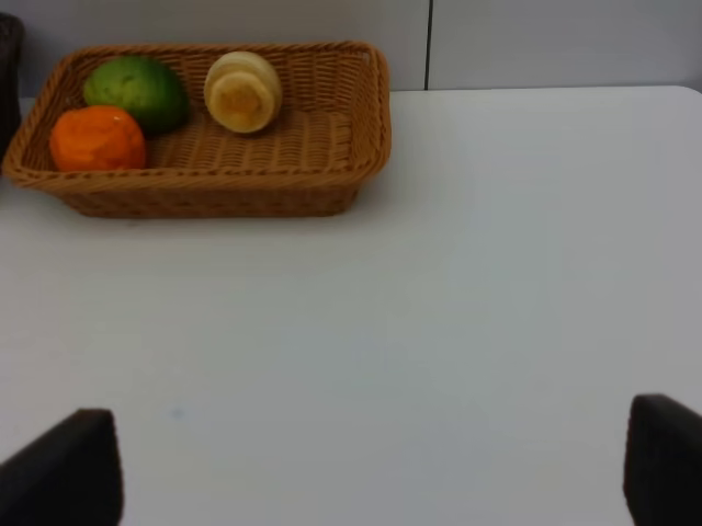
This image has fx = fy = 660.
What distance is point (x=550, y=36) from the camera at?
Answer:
0.642 m
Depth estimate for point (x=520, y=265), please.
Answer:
0.510 m
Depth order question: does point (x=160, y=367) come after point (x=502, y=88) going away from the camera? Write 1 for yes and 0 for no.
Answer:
0
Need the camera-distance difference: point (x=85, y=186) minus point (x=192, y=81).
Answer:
-0.140 m
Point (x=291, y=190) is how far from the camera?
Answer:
0.493 m
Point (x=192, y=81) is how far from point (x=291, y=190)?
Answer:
0.214 m
